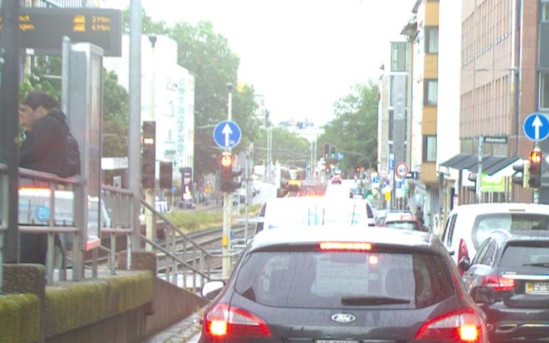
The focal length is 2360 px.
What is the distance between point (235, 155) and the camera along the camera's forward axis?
51773mm

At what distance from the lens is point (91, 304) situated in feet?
61.1

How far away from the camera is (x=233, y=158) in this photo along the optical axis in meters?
51.8

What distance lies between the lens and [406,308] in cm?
1316

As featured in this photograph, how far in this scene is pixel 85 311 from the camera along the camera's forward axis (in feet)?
60.2

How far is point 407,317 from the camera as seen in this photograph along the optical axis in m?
13.2

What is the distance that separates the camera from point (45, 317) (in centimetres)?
1601

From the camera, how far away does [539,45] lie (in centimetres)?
7528
